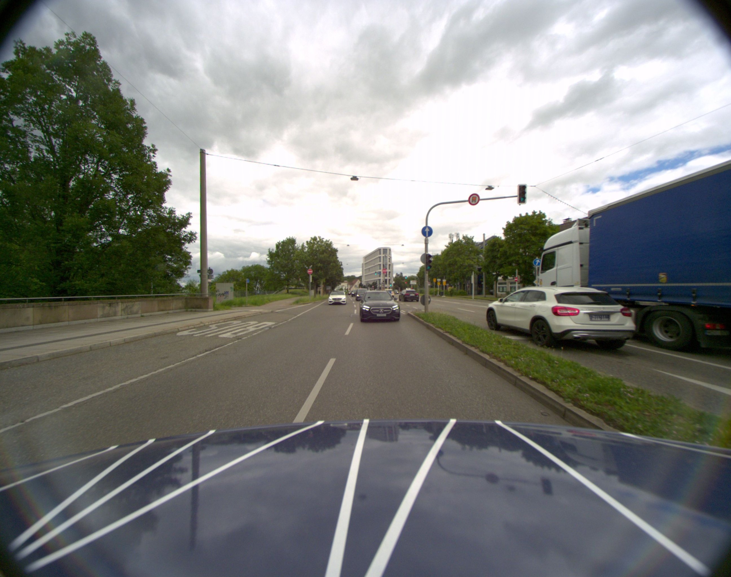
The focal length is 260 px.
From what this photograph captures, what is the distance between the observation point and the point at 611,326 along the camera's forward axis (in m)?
4.67

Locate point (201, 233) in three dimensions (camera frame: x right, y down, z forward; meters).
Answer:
(-11.12, -3.86, 17.29)

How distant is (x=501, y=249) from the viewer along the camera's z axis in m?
37.4

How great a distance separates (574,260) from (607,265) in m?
0.97

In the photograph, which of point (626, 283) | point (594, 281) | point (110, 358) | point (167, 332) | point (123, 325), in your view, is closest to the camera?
point (110, 358)

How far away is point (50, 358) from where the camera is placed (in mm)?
5900

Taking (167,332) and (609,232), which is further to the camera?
(167,332)

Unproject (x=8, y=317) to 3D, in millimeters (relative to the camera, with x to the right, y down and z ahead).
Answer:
(-11352, 844, 8131)

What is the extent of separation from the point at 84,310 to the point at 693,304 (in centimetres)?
1902

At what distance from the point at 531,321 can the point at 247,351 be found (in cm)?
781

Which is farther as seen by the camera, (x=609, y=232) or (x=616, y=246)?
(x=609, y=232)

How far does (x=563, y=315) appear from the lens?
5.66 meters

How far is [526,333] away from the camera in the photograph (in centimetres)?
685

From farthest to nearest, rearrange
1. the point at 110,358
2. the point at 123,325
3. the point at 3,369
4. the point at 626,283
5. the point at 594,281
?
the point at 123,325 → the point at 594,281 → the point at 626,283 → the point at 110,358 → the point at 3,369

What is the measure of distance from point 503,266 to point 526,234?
7.48 metres

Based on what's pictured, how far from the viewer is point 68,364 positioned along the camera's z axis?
594 centimetres

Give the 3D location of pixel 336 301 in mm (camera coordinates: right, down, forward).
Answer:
(-3049, 1053, 25676)

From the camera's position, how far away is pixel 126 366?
584cm

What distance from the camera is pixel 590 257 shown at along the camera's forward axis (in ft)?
27.2

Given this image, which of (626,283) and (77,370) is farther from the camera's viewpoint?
(626,283)

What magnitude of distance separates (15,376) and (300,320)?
32.5ft

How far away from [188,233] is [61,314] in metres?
9.04

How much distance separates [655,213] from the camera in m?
6.41
